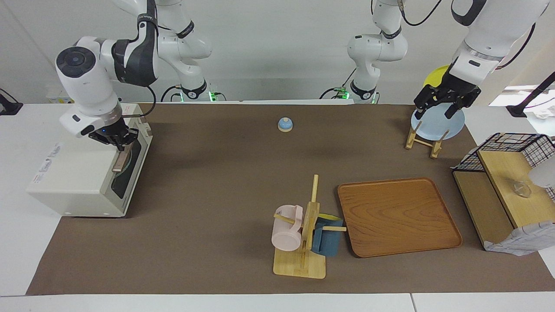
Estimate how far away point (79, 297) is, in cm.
76.9
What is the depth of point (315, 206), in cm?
58.6
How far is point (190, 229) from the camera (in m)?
0.892
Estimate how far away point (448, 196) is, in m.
0.980
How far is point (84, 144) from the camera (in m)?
0.833
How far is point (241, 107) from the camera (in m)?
1.234
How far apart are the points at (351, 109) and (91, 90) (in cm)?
99.9
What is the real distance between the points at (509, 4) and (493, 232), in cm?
73.5
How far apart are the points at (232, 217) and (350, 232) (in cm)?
40.5
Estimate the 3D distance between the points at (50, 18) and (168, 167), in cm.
124.4
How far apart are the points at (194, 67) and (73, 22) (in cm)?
91.0
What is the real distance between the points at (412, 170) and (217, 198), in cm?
75.4
